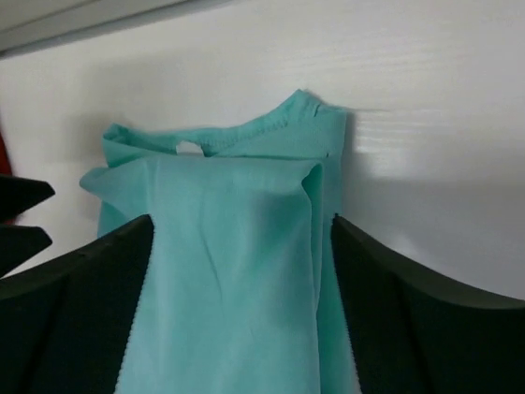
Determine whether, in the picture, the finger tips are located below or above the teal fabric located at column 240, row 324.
The finger tips appear above the teal fabric located at column 240, row 324 in the picture.
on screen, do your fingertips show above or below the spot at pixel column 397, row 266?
In the image, the fingertips are above the spot at pixel column 397, row 266.
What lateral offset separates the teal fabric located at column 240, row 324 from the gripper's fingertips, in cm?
Lining my fingers up with the teal fabric takes a sideways move of 0.2 cm left.
